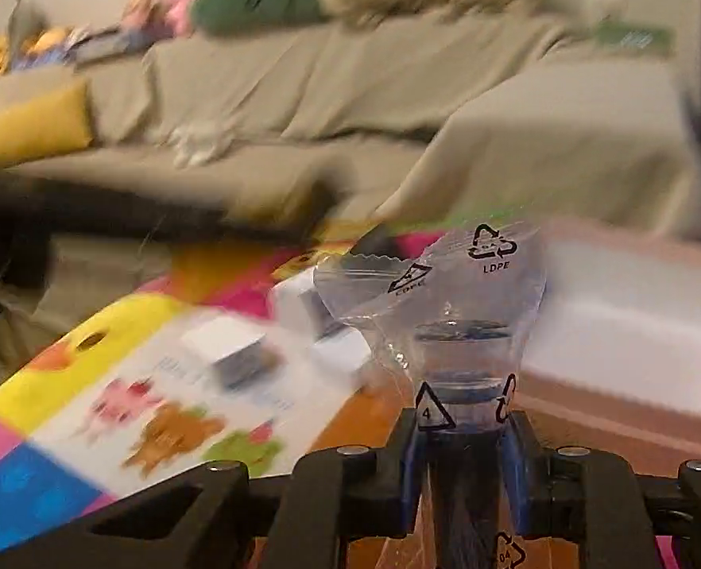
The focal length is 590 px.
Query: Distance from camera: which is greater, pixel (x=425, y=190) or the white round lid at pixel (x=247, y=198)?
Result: I don't see any white round lid in this image.
Query: distance between pixel (x=141, y=121) and the covered beige sofa at pixel (x=292, y=97)? A rough figure will do.
Result: around 52 centimetres
Query: From this vantage point, how far off is pixel (x=487, y=69)? A rough figure will do.
Result: around 111 centimetres
Query: What is the direct line distance between the bright cartoon play mat at pixel (x=79, y=423) and pixel (x=663, y=98)? A rough figure will do.
Result: around 67 centimetres
